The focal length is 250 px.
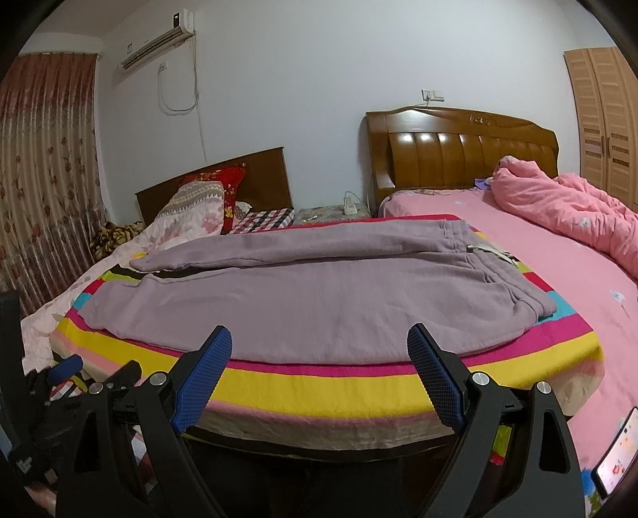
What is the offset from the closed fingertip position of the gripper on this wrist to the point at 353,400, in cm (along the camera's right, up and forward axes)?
(2.7, -8.4, 6.4)

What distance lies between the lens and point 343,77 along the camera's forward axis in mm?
1376

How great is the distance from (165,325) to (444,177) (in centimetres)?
170.0

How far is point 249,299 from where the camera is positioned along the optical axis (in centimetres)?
37.1

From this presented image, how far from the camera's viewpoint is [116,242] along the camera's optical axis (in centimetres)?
157.1

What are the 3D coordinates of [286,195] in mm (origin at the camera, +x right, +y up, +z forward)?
(-258, 512, 1764)

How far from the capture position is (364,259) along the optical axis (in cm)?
43.7

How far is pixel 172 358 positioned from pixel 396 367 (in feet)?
0.890

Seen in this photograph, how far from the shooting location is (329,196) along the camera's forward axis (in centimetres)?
176.8

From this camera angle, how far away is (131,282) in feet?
1.616

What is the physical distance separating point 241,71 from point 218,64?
23.6 cm

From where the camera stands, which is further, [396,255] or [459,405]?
[396,255]

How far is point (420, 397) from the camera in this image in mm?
182

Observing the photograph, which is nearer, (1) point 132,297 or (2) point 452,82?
(1) point 132,297

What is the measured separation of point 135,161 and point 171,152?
48.2cm

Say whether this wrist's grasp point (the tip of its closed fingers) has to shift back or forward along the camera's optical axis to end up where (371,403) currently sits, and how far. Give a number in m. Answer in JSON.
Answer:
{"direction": "forward", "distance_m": 0.058}

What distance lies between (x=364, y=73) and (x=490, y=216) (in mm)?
1310

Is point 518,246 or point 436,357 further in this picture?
point 518,246

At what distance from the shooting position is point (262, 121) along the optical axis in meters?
1.554

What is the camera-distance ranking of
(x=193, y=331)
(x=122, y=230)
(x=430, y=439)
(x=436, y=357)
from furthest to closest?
(x=122, y=230)
(x=193, y=331)
(x=430, y=439)
(x=436, y=357)

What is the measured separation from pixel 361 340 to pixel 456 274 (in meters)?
0.194

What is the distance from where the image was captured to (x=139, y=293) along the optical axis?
416 millimetres

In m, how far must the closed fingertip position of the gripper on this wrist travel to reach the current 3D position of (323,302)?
0.208

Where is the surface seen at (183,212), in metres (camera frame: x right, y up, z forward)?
(-0.900, 0.338, 1.408)

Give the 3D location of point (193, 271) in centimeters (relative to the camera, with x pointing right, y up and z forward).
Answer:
(-28.7, -1.7, 50.4)

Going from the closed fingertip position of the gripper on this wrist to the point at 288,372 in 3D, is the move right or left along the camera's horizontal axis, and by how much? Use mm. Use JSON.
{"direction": "left", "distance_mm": 34}

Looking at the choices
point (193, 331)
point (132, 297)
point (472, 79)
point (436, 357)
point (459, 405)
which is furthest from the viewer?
point (472, 79)
